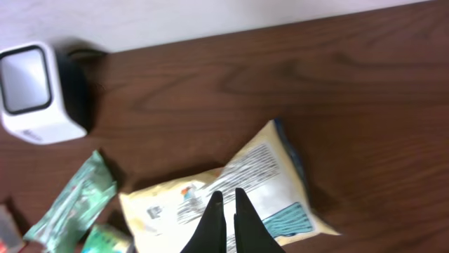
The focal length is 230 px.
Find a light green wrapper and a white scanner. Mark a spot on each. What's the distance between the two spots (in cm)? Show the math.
Light green wrapper: at (59, 229), depth ≈ 25.8 cm
White scanner: at (45, 108), depth ≈ 28.2 cm
Difference across the image ≈ 14.4 cm
Depth difference = 28.2 − 25.8 = 2.4 cm
Distance = √(difference across the image² + depth difference²) = √(14.4² + 2.4²) = 14.6 cm
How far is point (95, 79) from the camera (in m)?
0.366
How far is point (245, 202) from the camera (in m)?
0.081
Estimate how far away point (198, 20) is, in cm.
32.2
